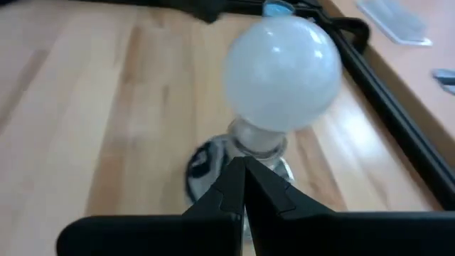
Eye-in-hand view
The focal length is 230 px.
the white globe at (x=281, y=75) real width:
2.4 inches
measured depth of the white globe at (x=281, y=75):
4.2 inches
